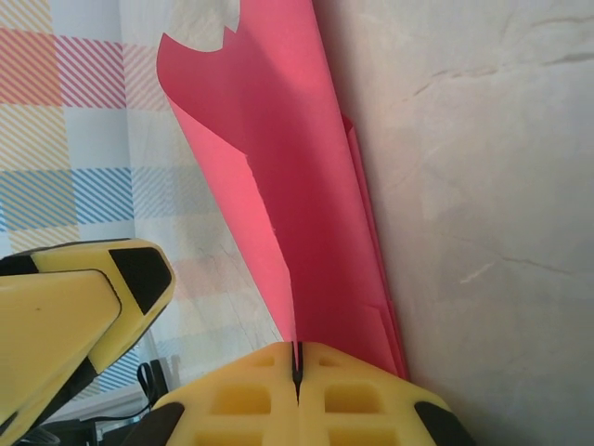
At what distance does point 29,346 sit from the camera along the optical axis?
0.316 ft

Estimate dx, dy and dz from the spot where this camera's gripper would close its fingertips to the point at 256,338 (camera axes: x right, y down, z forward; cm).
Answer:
(-1.6, 1.2, 5.8)

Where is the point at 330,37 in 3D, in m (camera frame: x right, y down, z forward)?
(0.009, -0.045, 0.087)

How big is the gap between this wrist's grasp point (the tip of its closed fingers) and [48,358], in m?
0.07

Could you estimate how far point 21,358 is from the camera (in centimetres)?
9.5

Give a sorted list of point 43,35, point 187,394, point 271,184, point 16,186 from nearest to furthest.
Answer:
point 187,394 → point 271,184 → point 43,35 → point 16,186

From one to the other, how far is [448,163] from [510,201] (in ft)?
0.04

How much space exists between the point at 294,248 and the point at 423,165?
0.111 ft

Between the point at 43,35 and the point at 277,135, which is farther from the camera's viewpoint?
the point at 43,35

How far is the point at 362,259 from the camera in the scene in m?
0.08

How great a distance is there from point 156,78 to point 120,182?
33.4 centimetres

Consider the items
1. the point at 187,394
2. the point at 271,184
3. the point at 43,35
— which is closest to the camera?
the point at 187,394

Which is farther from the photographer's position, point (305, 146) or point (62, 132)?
point (62, 132)

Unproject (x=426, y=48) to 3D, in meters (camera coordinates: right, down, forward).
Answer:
(0.024, -0.031, 0.064)

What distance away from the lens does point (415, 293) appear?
72 mm

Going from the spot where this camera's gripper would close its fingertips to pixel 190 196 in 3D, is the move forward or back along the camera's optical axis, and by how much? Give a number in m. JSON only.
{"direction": "forward", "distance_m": 0.128}

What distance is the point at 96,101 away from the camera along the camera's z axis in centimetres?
51.0

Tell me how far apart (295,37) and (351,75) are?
16 millimetres

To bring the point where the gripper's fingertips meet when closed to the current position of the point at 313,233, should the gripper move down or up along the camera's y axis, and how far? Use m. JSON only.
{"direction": "up", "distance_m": 0.033}

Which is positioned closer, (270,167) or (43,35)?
(270,167)

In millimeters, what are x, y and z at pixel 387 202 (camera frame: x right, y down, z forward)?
(20, -5, 76)

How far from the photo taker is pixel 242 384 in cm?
6.9

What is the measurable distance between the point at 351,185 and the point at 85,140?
553 mm

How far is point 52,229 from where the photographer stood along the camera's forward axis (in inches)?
21.42

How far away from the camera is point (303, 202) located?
8.4 cm

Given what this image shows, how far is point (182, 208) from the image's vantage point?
0.24 m

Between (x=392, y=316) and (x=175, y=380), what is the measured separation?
1.088 feet
